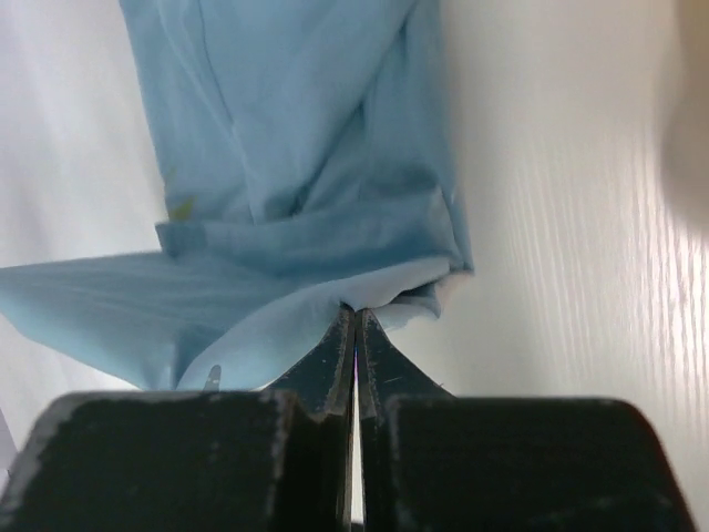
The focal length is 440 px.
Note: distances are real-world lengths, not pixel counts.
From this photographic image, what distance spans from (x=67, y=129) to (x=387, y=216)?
0.359m

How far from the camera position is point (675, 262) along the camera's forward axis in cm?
22.4

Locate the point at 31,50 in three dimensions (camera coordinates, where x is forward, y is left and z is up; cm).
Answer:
(42.7, 32.0, 21.1)

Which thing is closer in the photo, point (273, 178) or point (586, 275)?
point (586, 275)

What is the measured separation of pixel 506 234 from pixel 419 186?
6.2cm

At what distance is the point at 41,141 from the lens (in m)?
0.452

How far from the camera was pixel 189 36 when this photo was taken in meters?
0.323

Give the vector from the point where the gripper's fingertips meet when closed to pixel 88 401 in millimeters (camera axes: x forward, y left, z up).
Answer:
(-117, 19, 6)

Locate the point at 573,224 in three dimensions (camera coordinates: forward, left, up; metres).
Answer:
(0.242, -0.128, 0.021)

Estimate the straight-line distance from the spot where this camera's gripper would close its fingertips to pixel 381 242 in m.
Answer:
0.140

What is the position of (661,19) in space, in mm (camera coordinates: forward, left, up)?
(205, -153, 118)

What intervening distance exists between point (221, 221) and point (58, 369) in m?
0.380

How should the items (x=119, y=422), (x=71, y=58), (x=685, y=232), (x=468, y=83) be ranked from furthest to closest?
(x=71, y=58) → (x=468, y=83) → (x=685, y=232) → (x=119, y=422)

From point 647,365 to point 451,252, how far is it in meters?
0.131

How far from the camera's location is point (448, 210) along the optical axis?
0.271 m

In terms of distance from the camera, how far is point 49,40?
0.411 meters

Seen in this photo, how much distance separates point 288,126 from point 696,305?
269 millimetres

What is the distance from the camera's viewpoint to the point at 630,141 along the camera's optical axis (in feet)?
0.726

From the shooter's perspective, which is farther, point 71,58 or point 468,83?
point 71,58

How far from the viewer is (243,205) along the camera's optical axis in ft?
1.103

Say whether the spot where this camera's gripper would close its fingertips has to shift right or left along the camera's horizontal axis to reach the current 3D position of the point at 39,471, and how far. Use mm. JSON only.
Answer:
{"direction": "left", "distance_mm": 20}

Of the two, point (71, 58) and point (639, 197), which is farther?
point (71, 58)

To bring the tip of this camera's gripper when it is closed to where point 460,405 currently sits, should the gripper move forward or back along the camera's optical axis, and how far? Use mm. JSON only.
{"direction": "back", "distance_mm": 118}

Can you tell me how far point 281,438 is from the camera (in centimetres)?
3.1

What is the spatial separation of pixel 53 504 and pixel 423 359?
0.290m

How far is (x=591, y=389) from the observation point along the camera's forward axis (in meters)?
0.257

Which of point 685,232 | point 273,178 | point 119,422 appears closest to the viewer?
point 119,422
